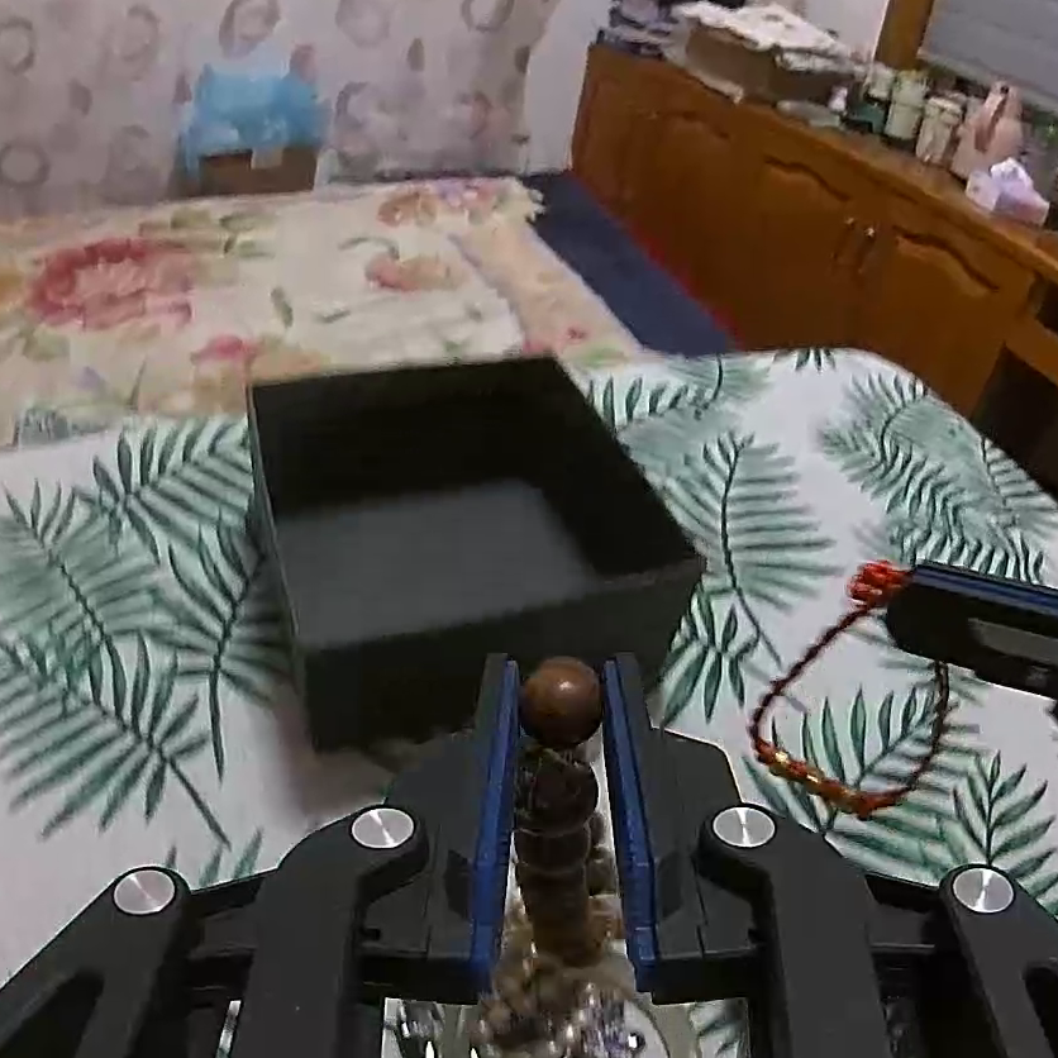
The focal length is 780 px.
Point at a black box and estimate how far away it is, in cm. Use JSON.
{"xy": [447, 516], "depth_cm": 32.1}
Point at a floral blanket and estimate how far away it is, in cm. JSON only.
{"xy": [4, 682], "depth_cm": 21.4}
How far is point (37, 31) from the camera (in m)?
1.323
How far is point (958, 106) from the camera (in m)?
1.461
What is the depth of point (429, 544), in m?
0.306
